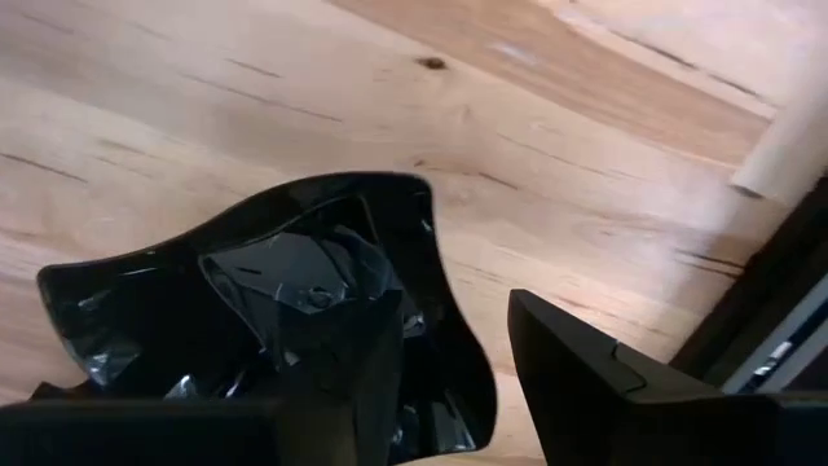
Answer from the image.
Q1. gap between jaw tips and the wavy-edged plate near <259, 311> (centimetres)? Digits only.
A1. 5.6

